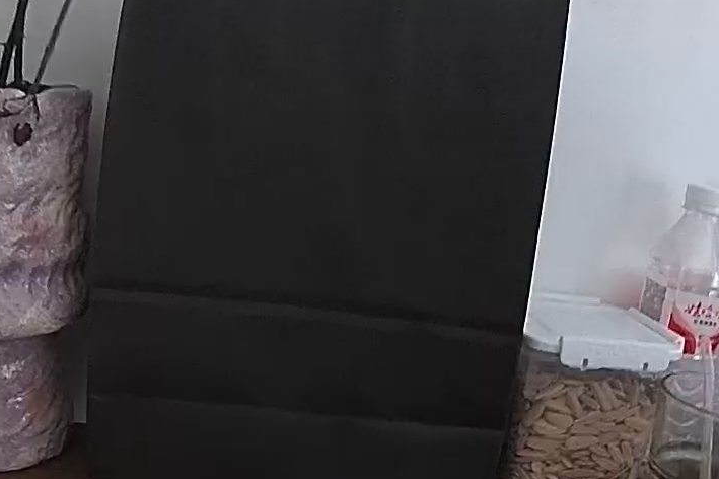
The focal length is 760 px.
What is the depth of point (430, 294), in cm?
43.5
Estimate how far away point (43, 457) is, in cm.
46.6
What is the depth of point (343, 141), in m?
0.412
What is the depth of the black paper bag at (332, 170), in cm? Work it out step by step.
Real size ≈ 25.0 cm
Endpoints: (103, 144), (542, 195)
Size in the image = √((542 − 103)² + (195 − 144)²) = 442 px
Depth = focal length × real size / size in the image = 760 × 25.0 / 442 = 43.0 cm
